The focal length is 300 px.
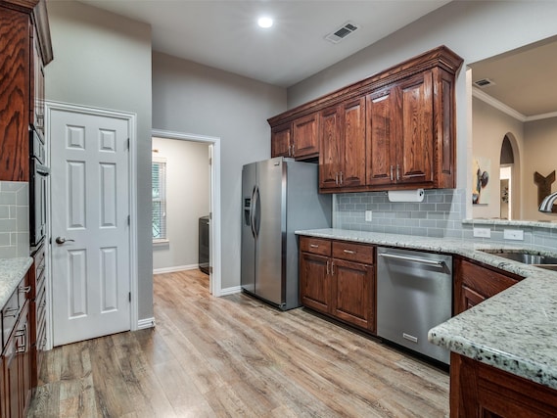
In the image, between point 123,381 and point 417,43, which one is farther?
point 417,43

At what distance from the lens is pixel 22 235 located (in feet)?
5.82

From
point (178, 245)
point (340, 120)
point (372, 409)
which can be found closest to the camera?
point (372, 409)

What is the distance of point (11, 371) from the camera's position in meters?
1.26

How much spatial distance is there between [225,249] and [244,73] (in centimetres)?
240

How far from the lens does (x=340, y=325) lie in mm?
3047

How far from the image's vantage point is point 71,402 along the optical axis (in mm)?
1834

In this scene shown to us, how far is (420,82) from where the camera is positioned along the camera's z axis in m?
2.65

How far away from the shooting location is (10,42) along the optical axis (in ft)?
5.58

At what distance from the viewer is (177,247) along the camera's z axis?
17.9 ft

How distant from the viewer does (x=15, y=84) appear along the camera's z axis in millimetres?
1705

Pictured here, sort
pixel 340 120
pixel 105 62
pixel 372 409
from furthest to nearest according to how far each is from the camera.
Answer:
pixel 340 120 > pixel 105 62 > pixel 372 409

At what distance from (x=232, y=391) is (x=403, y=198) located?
2.20m

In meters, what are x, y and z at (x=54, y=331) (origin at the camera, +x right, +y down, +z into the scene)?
(-1.89, 1.03, 2.52)

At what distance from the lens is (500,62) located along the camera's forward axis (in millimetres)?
3446

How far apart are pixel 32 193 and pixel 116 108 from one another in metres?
1.30

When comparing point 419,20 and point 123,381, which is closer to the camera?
point 123,381

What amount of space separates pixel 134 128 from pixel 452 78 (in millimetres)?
2920

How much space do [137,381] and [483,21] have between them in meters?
3.84

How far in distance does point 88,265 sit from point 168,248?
2715 mm

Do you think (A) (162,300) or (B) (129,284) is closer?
(B) (129,284)

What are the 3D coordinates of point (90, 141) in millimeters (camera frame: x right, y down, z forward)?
(-1668, -599, 2650)

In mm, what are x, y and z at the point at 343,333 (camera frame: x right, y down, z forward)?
(604, 1168, 2868)
